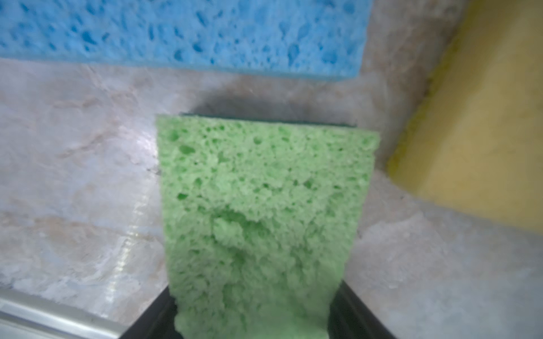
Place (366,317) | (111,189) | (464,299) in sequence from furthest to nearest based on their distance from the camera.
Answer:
(464,299), (111,189), (366,317)

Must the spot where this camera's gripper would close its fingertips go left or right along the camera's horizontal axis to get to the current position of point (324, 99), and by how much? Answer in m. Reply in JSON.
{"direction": "right", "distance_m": 0.026}

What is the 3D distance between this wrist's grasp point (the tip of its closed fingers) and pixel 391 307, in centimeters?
8.6

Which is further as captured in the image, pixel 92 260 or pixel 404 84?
pixel 92 260

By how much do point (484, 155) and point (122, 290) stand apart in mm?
173

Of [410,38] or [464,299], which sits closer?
[410,38]

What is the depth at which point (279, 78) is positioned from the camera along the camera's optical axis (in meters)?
0.074

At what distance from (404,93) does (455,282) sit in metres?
0.111

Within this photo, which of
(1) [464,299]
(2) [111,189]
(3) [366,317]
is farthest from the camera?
(1) [464,299]

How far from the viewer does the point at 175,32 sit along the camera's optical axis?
0.056 metres

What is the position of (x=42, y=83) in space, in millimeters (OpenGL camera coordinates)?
(-83, 31, -72)

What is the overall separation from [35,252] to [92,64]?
0.094 m

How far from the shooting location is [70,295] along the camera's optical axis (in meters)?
0.104

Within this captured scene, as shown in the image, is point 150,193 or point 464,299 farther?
point 464,299

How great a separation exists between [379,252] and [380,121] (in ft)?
0.215

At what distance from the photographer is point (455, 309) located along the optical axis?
0.117 m

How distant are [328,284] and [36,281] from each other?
148 millimetres

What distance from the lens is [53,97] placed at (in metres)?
0.074

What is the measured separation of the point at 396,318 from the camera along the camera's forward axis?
11.8 centimetres

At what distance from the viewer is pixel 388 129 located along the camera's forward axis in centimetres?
8.2

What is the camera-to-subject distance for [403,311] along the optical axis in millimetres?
117

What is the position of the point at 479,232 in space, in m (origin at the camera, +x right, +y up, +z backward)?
(0.117, -0.031, -0.101)

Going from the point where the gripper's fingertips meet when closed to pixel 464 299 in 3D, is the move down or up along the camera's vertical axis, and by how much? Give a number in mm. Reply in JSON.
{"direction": "down", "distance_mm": 23}

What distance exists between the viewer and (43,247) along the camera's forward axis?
94 millimetres

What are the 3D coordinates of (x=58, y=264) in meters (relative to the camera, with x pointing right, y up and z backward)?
(-0.103, -0.046, -0.098)

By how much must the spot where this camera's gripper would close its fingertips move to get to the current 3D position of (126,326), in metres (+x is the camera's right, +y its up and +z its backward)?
(-0.080, -0.037, -0.017)

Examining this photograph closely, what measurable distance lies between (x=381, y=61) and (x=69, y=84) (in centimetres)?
12.1
